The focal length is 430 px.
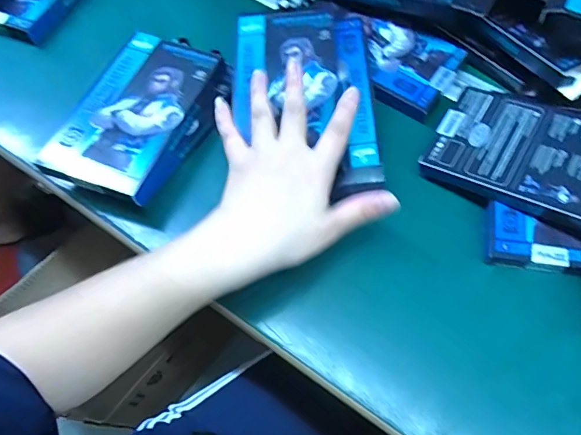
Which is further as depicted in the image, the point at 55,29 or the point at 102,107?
the point at 55,29

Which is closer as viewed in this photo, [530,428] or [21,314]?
[530,428]

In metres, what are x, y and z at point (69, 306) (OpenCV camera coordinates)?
(-0.155, 0.064, 0.325)

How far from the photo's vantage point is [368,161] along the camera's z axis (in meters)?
0.38

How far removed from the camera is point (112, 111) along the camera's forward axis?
41.2 cm

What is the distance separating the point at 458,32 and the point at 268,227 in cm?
30.4

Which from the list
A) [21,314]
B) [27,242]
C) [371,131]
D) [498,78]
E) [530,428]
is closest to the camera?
[530,428]

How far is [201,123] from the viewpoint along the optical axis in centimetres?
42.8

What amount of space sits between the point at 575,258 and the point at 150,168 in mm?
357

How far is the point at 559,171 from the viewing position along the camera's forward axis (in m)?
0.33

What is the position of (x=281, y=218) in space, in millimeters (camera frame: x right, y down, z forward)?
(-5, 1, 319)

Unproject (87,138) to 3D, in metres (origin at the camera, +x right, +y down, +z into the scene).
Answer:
(-0.169, -0.066, 0.401)

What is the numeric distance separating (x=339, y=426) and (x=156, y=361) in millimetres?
411

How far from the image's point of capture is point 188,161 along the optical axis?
0.43m

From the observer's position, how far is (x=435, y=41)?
0.45m

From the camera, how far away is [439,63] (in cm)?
43.7

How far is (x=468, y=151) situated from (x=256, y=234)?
7.79 inches

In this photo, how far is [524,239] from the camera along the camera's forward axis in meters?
0.34

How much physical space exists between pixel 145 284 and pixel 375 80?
11.12 inches

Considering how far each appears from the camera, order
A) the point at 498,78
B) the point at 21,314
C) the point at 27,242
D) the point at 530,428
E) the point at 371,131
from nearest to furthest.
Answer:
the point at 530,428, the point at 21,314, the point at 371,131, the point at 498,78, the point at 27,242

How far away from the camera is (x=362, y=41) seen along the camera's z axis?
43.6cm

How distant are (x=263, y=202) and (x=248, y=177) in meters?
0.02

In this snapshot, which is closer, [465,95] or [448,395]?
[448,395]
